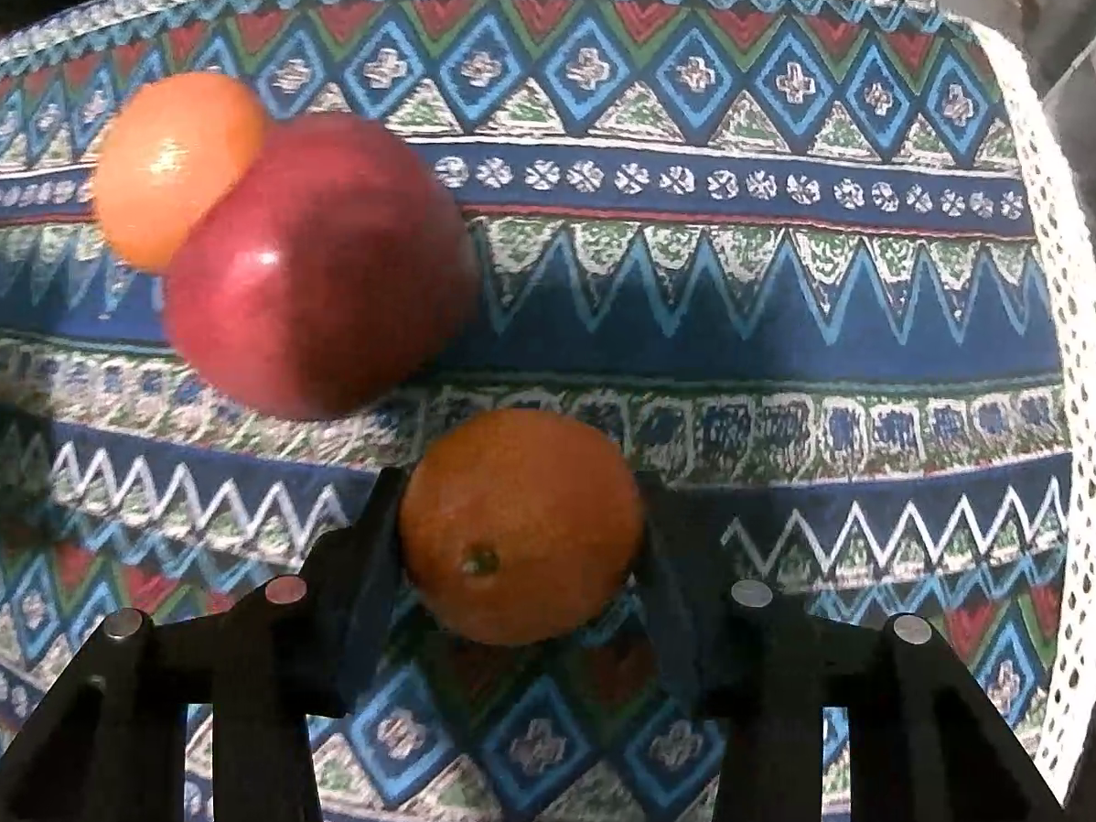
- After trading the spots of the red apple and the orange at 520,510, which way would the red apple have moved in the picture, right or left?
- Right.
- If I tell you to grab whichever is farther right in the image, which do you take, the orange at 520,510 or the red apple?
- The orange.
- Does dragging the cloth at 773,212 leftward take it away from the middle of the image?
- No.
